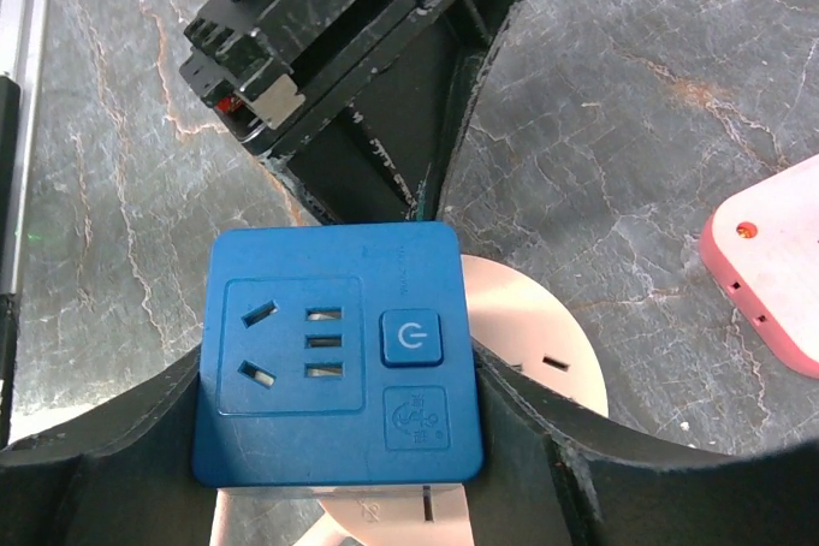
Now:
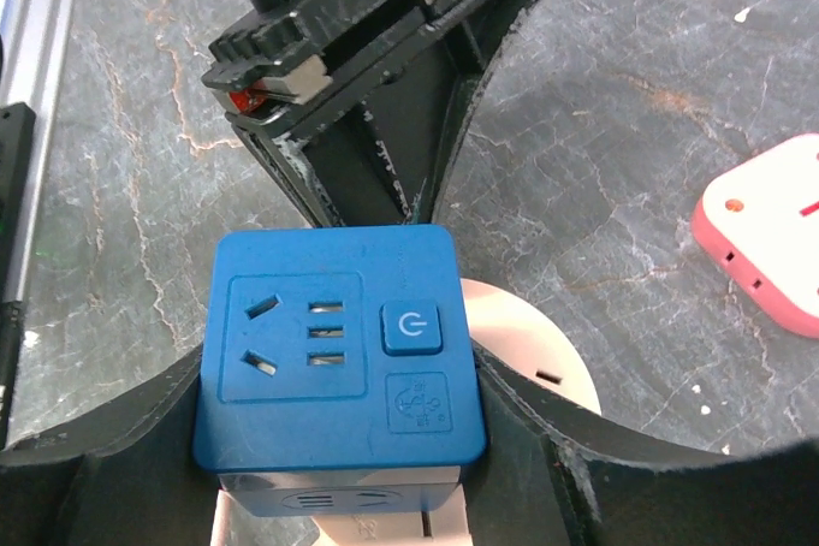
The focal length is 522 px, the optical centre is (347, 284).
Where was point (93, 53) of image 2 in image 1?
[75, 17]
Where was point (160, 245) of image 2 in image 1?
[147, 240]
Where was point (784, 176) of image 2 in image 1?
[808, 197]
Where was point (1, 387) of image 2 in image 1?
[1, 381]
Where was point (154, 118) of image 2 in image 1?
[139, 96]
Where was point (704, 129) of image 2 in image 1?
[726, 129]
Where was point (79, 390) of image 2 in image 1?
[73, 388]
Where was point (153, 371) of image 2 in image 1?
[143, 372]
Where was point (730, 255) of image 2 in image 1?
[736, 285]
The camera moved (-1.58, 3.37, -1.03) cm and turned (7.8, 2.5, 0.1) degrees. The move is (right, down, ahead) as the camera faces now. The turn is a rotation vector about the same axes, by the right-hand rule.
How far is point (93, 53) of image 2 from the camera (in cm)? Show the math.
In image 1: (75, 17)
Lens distortion: small
Without the rotation = (75, 17) rotated by (-7.8, -2.5, -0.1) degrees = (62, 97)
Disparity in y = 97 − 53 = 44 px
Pixels from centre = 97 − 284 = -187 px
Depth = (focal length × move down − pixels from centre × move ahead) ÷ disparity = (522 × 3.37 − (-187) × (-1.03)) ÷ 44 = (1759.14 − 192.61) ÷ 44 = 1566.53 ÷ 44 = 35.6 cm
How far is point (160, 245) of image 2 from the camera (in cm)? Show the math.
In image 1: (147, 240)
Lens distortion: small
Without the rotation = (147, 240) rotated by (-7.8, -2.5, -0.1) degrees = (121, 311)
Disparity in y = 311 − 245 = 66 px
Pixels from centre = 311 − 284 = 27 px
Depth = (focal length × move down − pixels from centre × move ahead) ÷ disparity = (522 × 3.37 − 27 × (-1.03)) ÷ 66 = (1759.14 − (-27.81)) ÷ 66 = 1786.95 ÷ 66 = 27.1 cm
